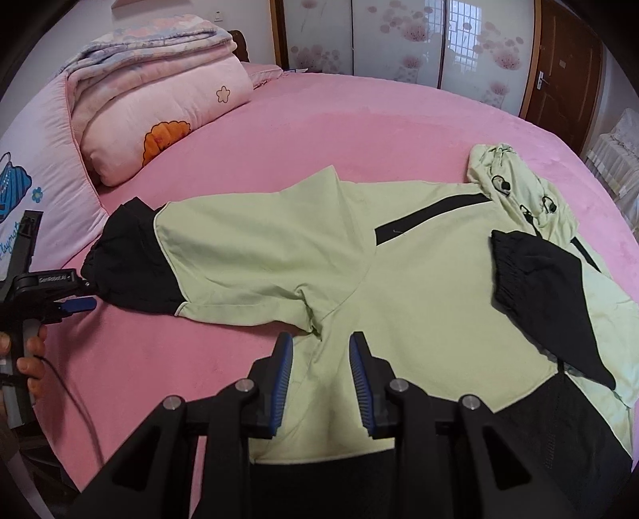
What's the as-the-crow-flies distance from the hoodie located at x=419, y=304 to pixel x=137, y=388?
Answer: ~28.1 cm.
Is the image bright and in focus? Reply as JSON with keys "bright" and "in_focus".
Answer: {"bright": true, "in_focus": true}
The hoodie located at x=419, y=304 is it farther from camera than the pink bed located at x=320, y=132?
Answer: Nope.
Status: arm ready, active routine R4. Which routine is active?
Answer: Routine R4
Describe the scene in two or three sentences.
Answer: A light green and black hooded jacket is spread out on a bed with a pink sheet, with black gripper jaws in the foreground. Folded bedding and pillows sit at the left, and a hand holds a black device near the edge. Behind the bed are floral-patterned panels and a brown door.
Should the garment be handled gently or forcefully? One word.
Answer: Gently
